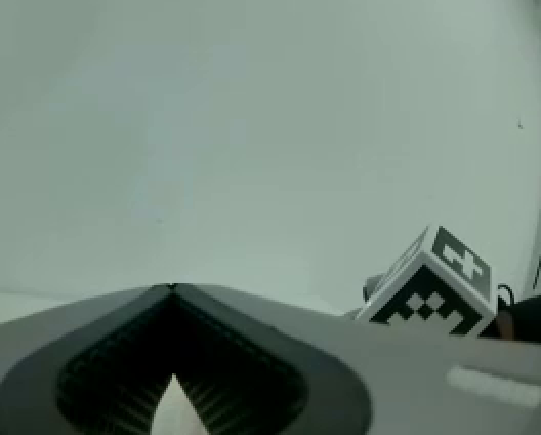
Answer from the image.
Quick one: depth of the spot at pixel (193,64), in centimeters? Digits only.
47.0
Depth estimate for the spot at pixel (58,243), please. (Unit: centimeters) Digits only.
41.4
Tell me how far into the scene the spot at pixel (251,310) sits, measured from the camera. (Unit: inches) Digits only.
3.8
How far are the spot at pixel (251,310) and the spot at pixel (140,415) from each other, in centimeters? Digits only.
5.5
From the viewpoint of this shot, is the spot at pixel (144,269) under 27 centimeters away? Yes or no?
No
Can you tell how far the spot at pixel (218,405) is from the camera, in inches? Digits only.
3.9
